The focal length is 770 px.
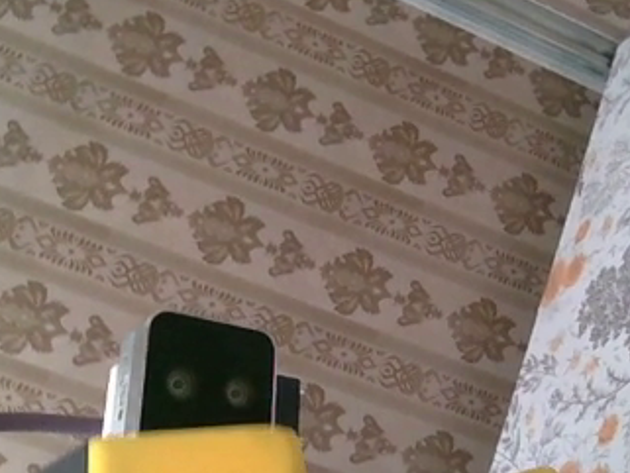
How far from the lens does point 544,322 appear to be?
65.3cm

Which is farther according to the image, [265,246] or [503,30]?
[503,30]

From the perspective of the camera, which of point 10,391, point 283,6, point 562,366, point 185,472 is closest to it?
point 185,472

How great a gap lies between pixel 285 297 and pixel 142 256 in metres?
0.139

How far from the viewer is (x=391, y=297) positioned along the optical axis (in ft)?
2.483

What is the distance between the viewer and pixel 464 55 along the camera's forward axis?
32.38 inches

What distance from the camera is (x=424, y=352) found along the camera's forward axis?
0.749 meters

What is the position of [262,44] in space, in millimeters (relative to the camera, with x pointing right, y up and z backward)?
(-51, 189, -794)

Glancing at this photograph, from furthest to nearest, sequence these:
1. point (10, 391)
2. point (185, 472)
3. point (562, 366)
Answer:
point (10, 391) → point (562, 366) → point (185, 472)

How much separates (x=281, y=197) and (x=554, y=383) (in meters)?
0.322

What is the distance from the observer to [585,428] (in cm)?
50.8

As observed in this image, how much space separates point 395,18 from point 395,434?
42.7cm

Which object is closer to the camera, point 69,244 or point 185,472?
point 185,472

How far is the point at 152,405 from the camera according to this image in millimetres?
211

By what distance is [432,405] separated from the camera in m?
0.738

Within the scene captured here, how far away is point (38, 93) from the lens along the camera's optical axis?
0.753 m

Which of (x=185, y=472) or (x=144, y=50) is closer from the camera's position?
(x=185, y=472)

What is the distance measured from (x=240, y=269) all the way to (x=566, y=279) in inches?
11.91

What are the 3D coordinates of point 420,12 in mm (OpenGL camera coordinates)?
(113, 233, -826)

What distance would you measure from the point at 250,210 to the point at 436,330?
0.218 meters

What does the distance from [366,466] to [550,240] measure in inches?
11.92

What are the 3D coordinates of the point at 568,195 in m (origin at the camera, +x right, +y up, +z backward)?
(0.270, 0.044, -0.806)

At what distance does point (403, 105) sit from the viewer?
2.629 ft
